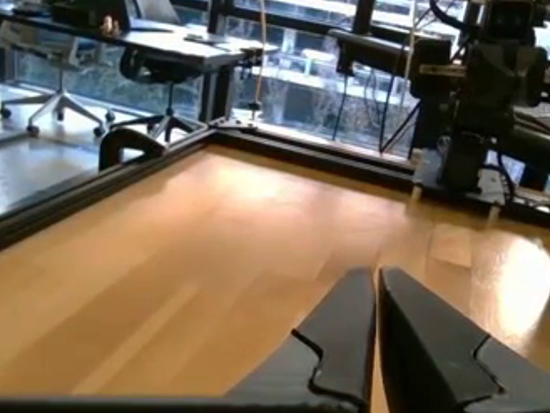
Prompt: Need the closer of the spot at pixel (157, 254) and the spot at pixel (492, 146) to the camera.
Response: the spot at pixel (157, 254)

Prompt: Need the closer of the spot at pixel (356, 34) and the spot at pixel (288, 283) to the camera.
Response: the spot at pixel (288, 283)

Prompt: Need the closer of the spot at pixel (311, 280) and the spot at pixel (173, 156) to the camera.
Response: the spot at pixel (311, 280)

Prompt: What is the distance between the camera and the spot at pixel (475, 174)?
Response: 72.3 centimetres

